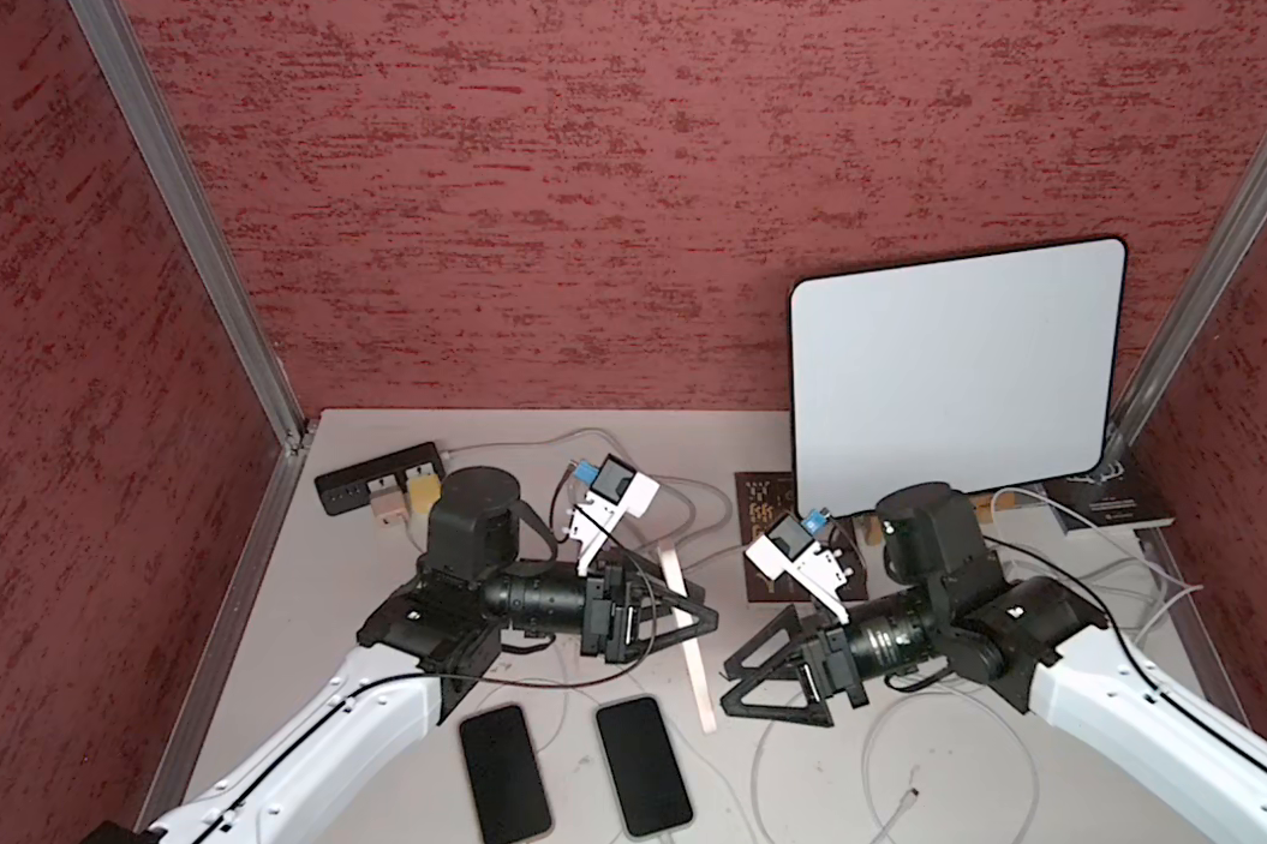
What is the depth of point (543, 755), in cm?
92.2
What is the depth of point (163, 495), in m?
0.969
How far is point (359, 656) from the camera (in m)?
0.573
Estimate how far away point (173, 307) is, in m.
0.989
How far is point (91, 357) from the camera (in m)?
0.840
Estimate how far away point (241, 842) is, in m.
0.442
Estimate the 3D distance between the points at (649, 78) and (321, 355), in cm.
58.9
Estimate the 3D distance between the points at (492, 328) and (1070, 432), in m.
0.771
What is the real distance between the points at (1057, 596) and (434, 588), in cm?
43.4
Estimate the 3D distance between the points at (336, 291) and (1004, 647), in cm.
90.9
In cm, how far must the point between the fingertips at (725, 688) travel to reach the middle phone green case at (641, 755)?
27.2
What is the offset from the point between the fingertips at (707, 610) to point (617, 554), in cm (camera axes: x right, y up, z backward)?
-7.3, 4.4, -2.0
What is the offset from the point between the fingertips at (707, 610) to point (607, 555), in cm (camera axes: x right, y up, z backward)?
-8.1, 4.4, -0.7
